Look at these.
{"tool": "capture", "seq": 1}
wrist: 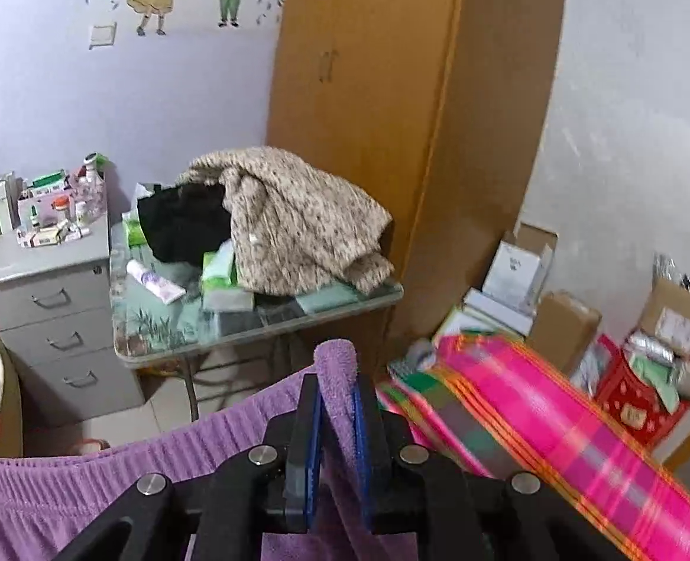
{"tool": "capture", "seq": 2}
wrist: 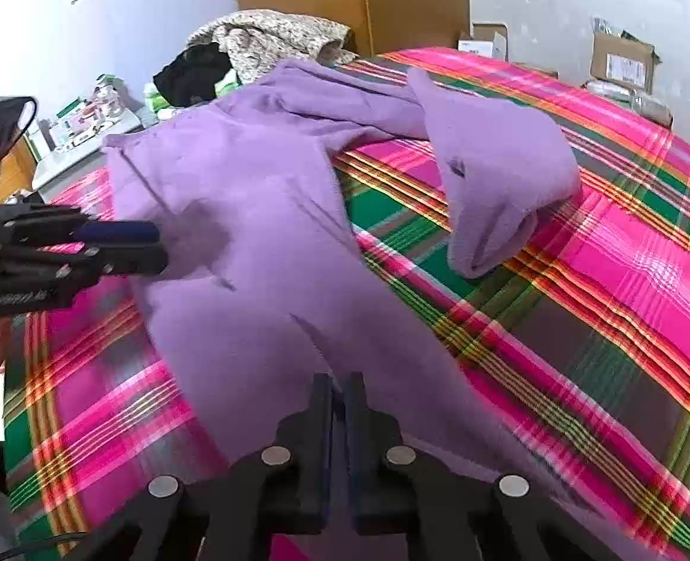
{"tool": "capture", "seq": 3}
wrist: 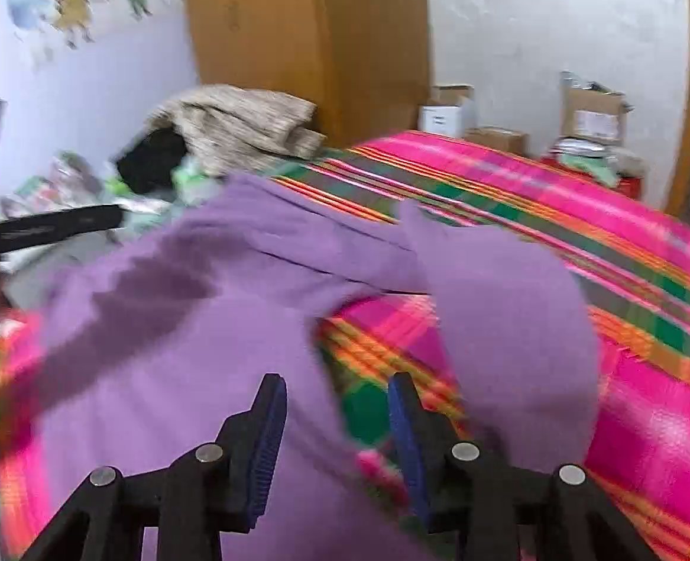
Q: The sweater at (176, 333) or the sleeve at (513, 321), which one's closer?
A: The sleeve
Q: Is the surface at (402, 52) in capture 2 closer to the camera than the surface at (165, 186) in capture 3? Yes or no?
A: Yes
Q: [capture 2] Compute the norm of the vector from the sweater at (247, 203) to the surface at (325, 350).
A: Around 13.3 centimeters
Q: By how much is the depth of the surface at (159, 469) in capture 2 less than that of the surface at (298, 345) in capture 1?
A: 124.5 centimeters
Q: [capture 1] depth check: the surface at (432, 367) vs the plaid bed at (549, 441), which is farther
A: The surface at (432, 367)
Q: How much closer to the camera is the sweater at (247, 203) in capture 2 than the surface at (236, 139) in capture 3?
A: 60.9 centimeters
